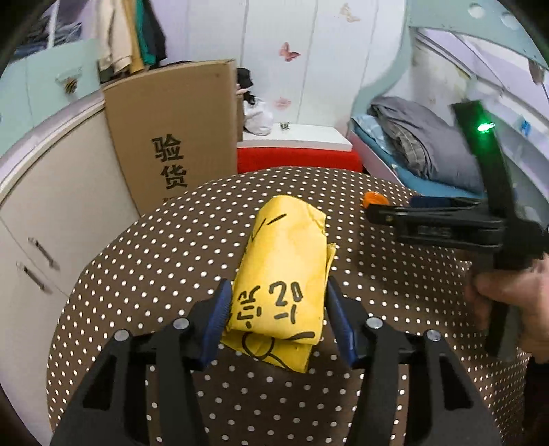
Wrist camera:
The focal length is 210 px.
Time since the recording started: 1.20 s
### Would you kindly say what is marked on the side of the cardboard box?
Dark handwritten-style characters

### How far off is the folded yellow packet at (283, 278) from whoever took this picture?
10.3 centimeters

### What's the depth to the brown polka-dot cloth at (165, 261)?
15.5 centimeters

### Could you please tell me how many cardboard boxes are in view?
One cardboard box

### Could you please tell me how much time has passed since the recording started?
1.20 s have passed since the recording started.

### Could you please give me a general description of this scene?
A crumpled yellow item with black markings sits on a dark, white-dotted surface, between two black gripper fingers. A hand holds a black device with a green light on the right. Behind the surface are a cardboard box, pale cabinets and what looks like bedding in a pale green frame.

